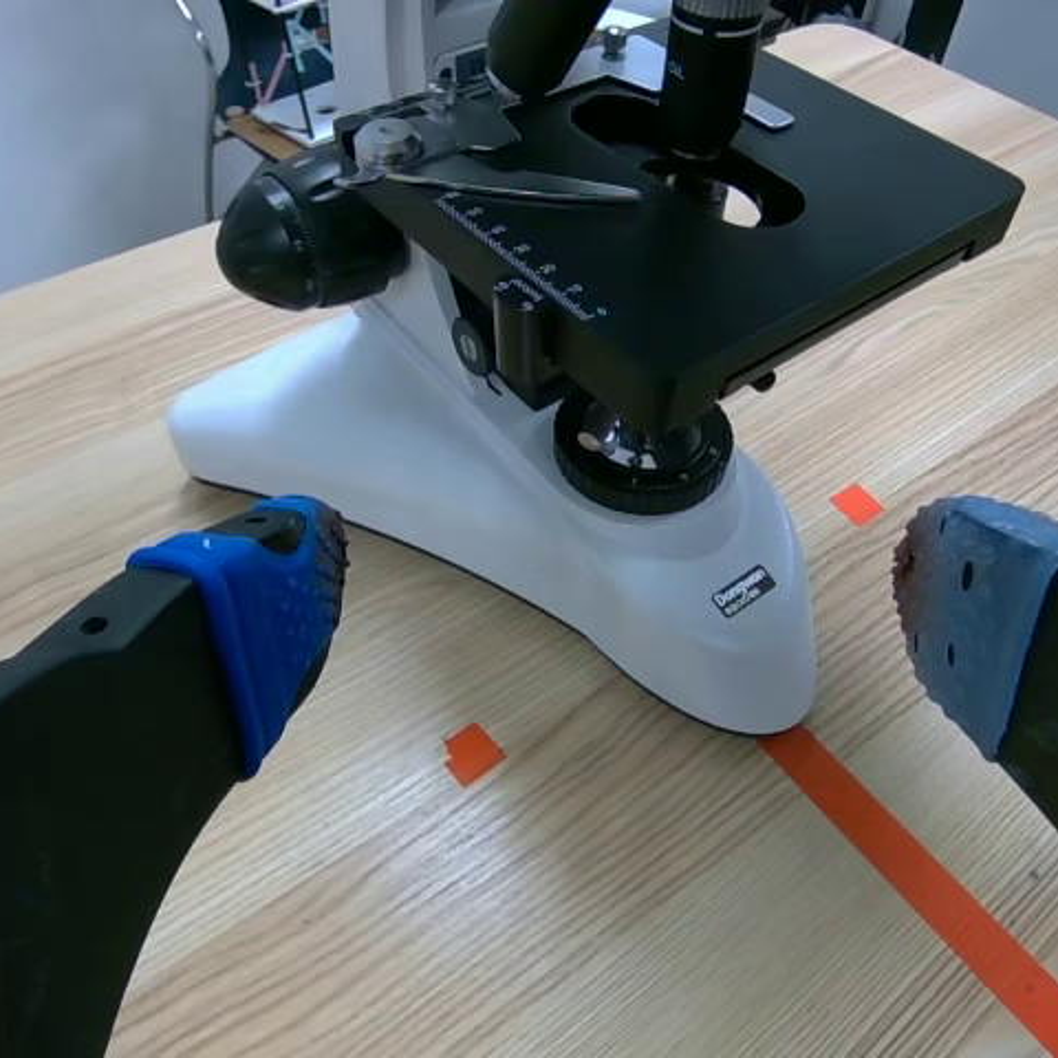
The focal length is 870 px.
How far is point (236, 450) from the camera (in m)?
0.371
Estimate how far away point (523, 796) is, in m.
0.314
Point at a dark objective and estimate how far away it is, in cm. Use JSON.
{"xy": [713, 67], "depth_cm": 22.1}
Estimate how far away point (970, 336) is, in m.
0.488
